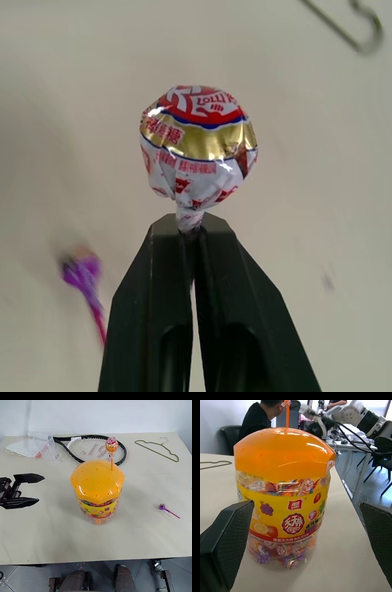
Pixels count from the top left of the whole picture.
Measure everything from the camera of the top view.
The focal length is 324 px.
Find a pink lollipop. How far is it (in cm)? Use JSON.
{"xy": [198, 143], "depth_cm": 7.3}
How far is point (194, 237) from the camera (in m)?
0.084
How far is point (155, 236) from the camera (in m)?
0.080
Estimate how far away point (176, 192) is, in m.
0.076
